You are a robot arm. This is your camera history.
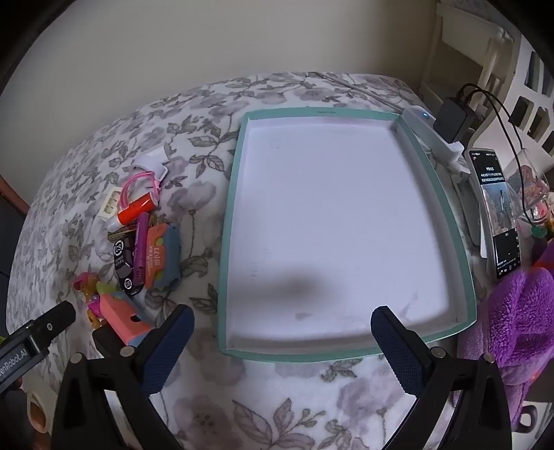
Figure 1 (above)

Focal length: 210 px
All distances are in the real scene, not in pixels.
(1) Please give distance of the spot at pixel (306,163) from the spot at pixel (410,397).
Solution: 27.6cm
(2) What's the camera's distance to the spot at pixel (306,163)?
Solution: 24.0cm
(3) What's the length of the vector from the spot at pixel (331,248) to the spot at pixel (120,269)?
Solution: 22.2cm
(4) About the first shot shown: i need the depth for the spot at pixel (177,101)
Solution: 36.3cm
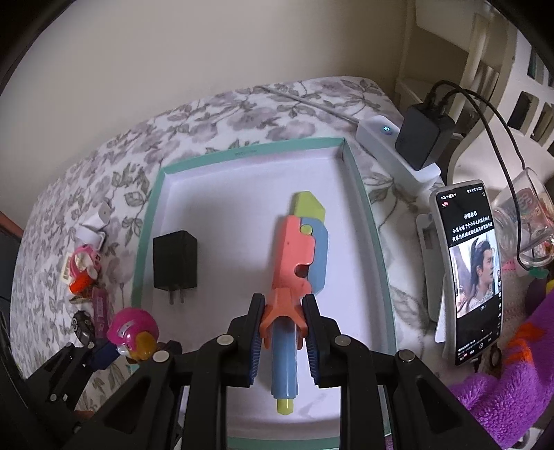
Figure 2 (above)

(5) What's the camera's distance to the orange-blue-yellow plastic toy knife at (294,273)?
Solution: 16.7cm
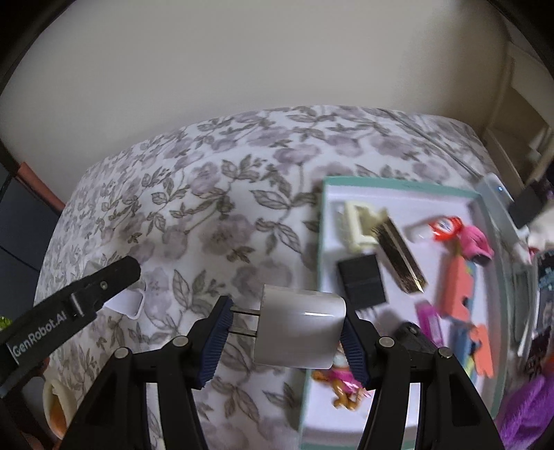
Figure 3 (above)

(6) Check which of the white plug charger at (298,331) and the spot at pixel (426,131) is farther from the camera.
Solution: the spot at pixel (426,131)
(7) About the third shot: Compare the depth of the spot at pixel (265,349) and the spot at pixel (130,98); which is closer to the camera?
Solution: the spot at pixel (265,349)
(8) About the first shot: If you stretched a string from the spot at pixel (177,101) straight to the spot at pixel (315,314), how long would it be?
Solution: 50.4cm
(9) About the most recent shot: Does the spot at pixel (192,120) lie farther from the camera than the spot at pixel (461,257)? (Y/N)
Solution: Y
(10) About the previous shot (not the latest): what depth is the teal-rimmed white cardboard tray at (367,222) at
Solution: 18.1cm
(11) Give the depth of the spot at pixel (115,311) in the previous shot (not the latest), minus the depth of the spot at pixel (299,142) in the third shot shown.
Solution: -12.1cm
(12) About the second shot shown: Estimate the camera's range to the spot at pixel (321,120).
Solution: 26.8cm
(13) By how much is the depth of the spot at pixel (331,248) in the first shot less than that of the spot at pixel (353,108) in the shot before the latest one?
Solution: 8.3cm
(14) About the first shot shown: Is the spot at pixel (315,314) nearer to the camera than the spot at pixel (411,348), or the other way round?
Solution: the spot at pixel (411,348)
